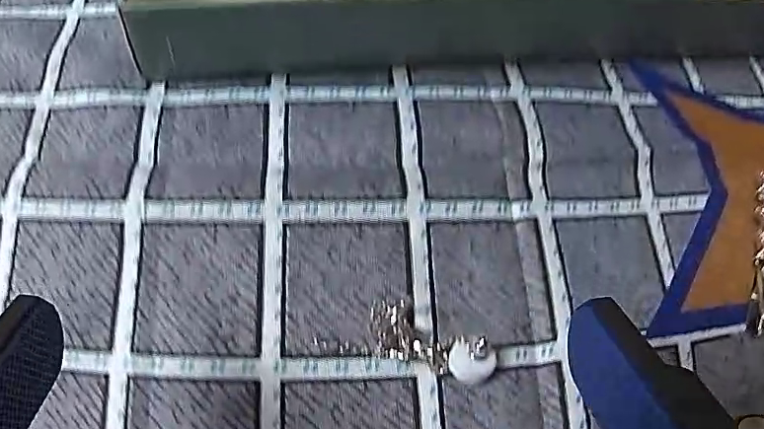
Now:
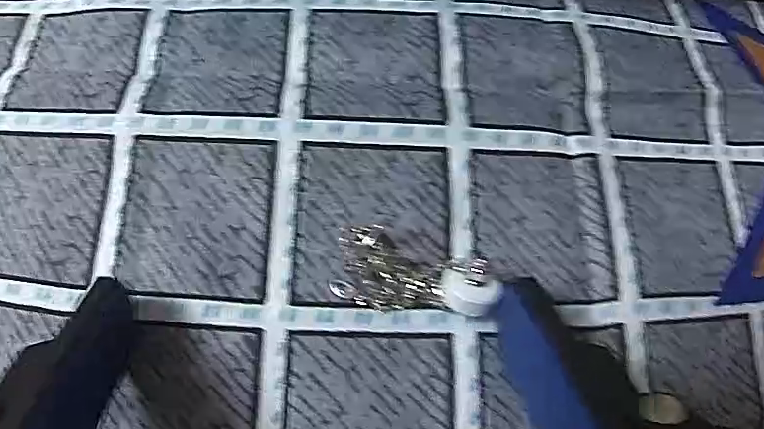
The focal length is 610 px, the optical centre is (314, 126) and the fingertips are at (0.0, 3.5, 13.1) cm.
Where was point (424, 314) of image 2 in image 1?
[392, 362]
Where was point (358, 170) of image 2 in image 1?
[333, 243]
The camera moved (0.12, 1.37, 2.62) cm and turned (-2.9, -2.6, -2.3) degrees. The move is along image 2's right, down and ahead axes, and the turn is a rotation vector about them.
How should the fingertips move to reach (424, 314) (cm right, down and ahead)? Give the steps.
Same point in image 1: (392, 362)
Lens distortion: too large to triangulate
Depth ≈ 12.1 cm
Right of the camera ≈ 2.3 cm
Down from the camera ≈ 3.9 cm
Offset = (right, down, depth) − fingertips = (2.3, 3.9, 12.1) − (0.0, 3.5, 13.1) = (2.3, 0.4, -1.0) cm
If I closed now, would that point be between the fingertips? maybe
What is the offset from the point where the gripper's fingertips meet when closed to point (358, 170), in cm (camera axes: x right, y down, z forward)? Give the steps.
Same point in image 1: (333, 243)
Lens distortion: small
Without the rotation = (333, 243) rotated by (2.9, 2.6, 2.3) degrees = (356, 213)
Parallax in y = 213 − 170 = 43 px
Pixels from centre = 213 − 126 = 87 px
Depth = (focal length × move down − pixels from centre × move ahead) ÷ parallax = (610 × 1.37 − 87 × 2.62) ÷ 43 = (835.7 − 227.94) ÷ 43 = 607.76 ÷ 43 = 14.1 cm
Right of the camera = (x − centre x) × depth ÷ focal length = (358 − 314) × 14.1 ÷ 610 = 1.0 cm
Down from the camera = (y − centre y) × depth ÷ focal length = (170 − 126) × 14.1 ÷ 610 = 1.0 cm
Offset = (right, down, depth) − fingertips = (1.0, 1.0, 14.1) − (0.0, 3.5, 13.1) = (1.0, -2.5, 1.0) cm
If I closed now, would that point be between the fingertips? no
